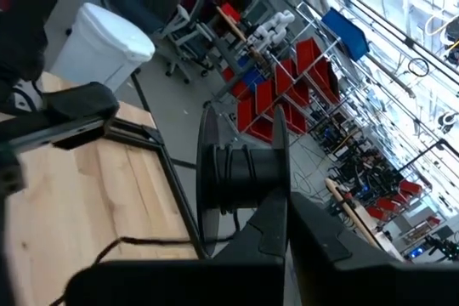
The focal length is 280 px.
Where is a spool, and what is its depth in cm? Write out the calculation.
Position in the image: (240, 172)
Edges: (196, 181), (289, 181)
Size in pixels = 289 - 196 = 93 px
Physical size ≈ 3.9 cm
Distance from the camera = focal length * physical size / size in pixels = 280 * 3.9 / 93 = 11.7 cm
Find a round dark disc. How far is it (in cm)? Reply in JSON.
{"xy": [207, 137], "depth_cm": 12.4}
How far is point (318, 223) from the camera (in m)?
0.076
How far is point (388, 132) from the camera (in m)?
4.268
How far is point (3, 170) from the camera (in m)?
0.123
